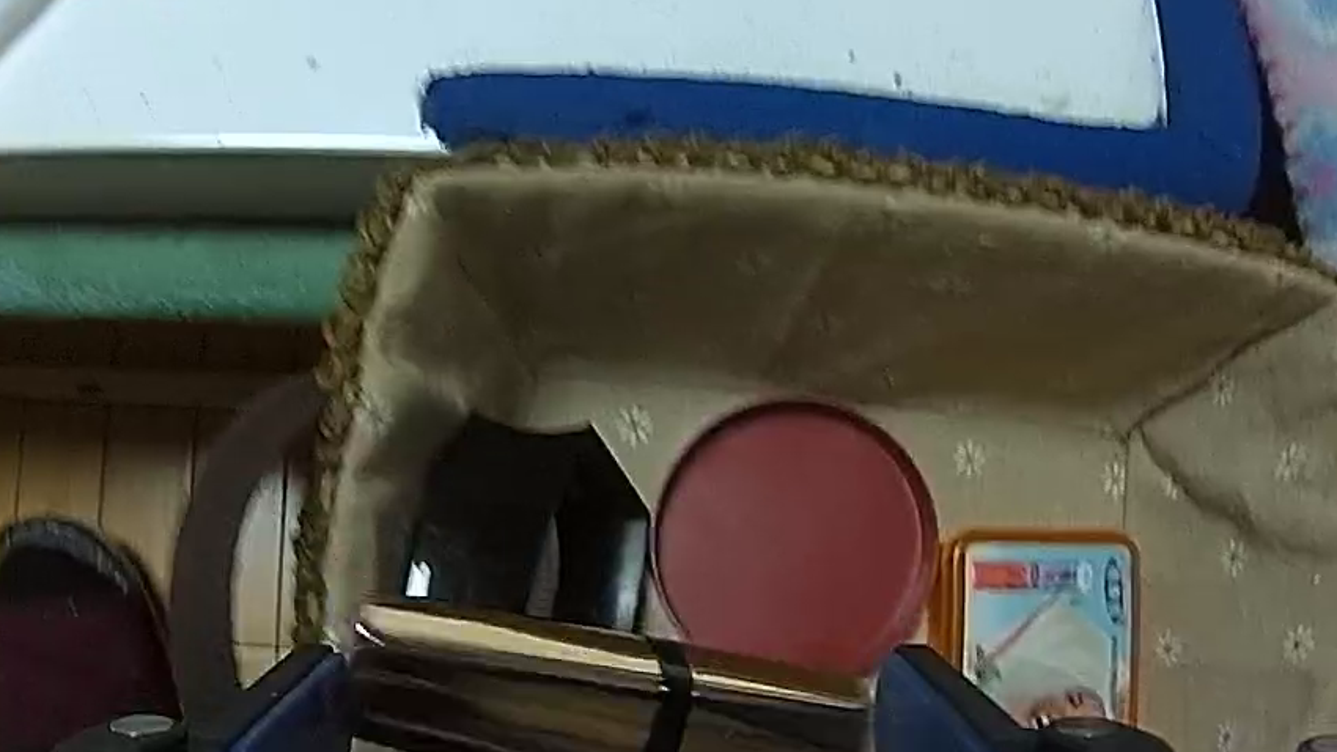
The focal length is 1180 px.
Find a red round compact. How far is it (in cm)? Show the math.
Position in the image: (790, 523)
Opposite edges: (660, 505), (934, 559)
Apparent span = sqrt((934 - 660)**2 + (559 - 505)**2) = 279 px
Real span ~ 7.5 cm
Distance = focal length * real span / apparent span = 1180 * 7.5 / 279 = 31.7 cm
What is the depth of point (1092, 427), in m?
0.31
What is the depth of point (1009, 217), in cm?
23.6
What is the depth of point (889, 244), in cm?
24.5
